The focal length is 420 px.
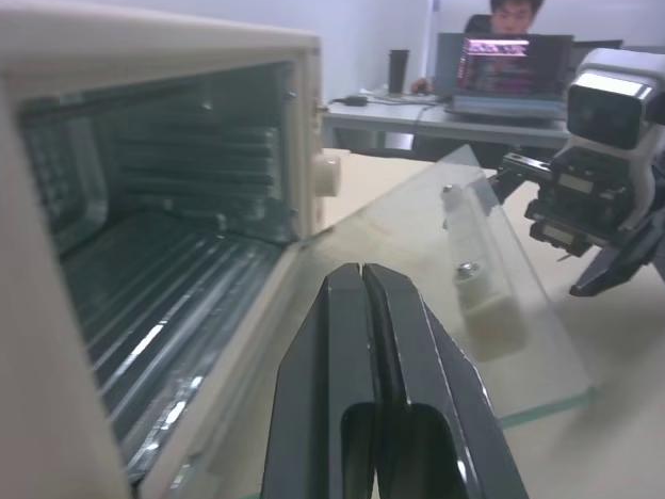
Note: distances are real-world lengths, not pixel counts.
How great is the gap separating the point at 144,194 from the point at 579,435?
1.196 feet

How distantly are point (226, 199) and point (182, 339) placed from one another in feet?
0.500

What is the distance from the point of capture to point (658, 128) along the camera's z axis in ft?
0.753

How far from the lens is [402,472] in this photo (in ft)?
0.206

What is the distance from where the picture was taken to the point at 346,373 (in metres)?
0.063

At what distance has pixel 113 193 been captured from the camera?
36.0cm

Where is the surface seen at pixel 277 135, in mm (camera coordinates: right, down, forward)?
(-41, -84, 312)

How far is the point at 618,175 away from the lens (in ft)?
0.812

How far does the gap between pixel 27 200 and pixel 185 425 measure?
0.389 feet

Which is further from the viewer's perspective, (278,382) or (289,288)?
(289,288)

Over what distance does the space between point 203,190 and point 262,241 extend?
70 millimetres

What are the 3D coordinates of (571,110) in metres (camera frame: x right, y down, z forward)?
(0.140, -0.082, 0.244)

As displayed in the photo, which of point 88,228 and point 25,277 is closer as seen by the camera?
point 25,277

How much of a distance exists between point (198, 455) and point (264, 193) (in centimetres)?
21.3

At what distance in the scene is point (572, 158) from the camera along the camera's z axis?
0.264 meters

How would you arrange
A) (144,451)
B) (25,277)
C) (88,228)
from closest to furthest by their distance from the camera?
(25,277) < (144,451) < (88,228)

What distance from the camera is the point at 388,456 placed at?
6.3cm

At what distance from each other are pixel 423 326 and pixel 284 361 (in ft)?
0.078

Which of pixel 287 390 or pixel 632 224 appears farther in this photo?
pixel 632 224

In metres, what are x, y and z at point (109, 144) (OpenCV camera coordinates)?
(-0.188, -0.089, 0.352)

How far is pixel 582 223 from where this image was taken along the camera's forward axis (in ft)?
0.885

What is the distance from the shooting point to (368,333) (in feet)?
0.230

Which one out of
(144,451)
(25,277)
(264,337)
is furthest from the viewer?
(264,337)
